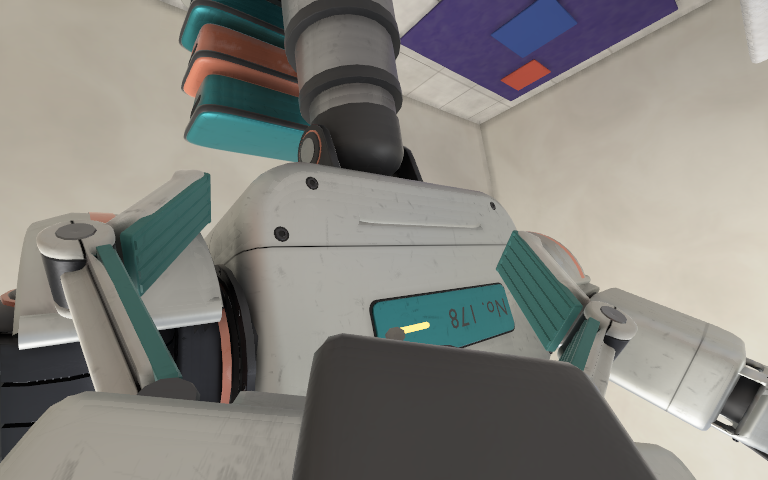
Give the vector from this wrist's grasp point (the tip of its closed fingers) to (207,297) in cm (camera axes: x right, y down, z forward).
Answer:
(-8.8, 3.9, 2.1)

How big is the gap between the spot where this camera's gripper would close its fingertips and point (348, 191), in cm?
15.5

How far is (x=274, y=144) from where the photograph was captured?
0.638m

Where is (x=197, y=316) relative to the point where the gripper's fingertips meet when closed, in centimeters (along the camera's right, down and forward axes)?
(-9.0, 4.8, 1.3)

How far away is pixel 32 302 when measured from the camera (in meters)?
0.154

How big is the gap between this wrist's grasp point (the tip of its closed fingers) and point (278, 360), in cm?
12.3

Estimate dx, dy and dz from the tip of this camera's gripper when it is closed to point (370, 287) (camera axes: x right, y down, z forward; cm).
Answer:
(-0.3, 4.8, 12.9)

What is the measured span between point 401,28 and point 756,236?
69.33 inches

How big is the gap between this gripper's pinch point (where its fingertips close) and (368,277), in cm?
13.7

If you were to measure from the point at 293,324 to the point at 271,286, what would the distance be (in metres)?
0.031

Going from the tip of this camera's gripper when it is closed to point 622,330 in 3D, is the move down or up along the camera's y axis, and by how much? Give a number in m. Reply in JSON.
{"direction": "down", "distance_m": 0.038}

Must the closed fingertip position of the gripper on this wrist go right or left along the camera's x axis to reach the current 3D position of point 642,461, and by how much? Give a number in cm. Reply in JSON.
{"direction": "right", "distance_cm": 3.1}

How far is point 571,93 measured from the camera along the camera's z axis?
206.9 centimetres

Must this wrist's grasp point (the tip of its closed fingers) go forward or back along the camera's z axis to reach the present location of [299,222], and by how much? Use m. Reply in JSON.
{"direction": "forward", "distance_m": 0.105}

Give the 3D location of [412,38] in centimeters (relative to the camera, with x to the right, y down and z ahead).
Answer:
(12.6, -89.4, 156.7)

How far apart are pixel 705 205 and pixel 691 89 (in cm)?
55.4

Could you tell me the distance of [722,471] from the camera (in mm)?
1585

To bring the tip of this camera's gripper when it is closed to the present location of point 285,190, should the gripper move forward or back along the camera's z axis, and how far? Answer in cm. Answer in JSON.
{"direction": "forward", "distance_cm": 10.6}

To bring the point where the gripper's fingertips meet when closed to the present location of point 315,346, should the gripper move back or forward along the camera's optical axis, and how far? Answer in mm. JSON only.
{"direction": "forward", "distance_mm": 80}

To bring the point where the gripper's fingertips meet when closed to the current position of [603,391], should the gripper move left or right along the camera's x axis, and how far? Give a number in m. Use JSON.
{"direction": "right", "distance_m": 0.072}
